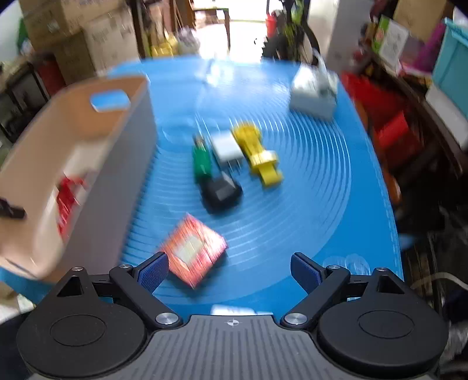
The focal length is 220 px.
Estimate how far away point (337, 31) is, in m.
0.926
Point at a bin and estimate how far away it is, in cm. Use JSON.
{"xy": [111, 187], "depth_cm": 20.2}
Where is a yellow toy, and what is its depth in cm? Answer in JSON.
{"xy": [259, 153], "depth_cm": 30.6}
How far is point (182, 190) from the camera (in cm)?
29.8
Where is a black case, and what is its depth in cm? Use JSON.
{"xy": [221, 191], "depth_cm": 27.2}
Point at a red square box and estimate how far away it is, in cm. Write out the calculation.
Position in the image: (194, 248)
Edges: (173, 273), (209, 227)
Apparent size = √((209 − 173)² + (273 − 227)²) = 58 px
Real size ≈ 6.2 cm
Distance from the camera = focal length × real size ÷ apparent size = 220 × 6.2 ÷ 58 = 23.5 cm
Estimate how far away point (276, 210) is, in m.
0.283
